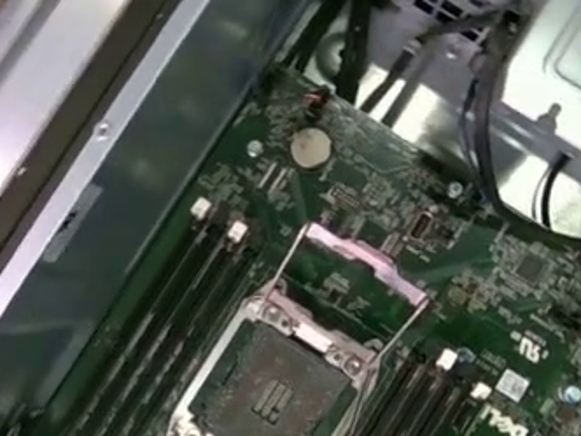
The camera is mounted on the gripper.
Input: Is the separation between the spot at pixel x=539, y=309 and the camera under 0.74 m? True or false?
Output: True.
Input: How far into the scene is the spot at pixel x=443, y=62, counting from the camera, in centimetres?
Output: From where the picture was taken, the spot at pixel x=443, y=62 is about 36.8 cm away.
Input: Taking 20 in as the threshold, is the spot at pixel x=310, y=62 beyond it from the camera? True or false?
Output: False.
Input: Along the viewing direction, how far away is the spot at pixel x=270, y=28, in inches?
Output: From the viewpoint of this photo, the spot at pixel x=270, y=28 is 12.7 in away.
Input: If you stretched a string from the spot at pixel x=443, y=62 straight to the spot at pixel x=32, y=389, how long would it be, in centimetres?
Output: Taking depth into account, the spot at pixel x=443, y=62 and the spot at pixel x=32, y=389 are 26.1 cm apart.
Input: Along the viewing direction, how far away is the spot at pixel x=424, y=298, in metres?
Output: The spot at pixel x=424, y=298 is at a depth of 0.335 m.
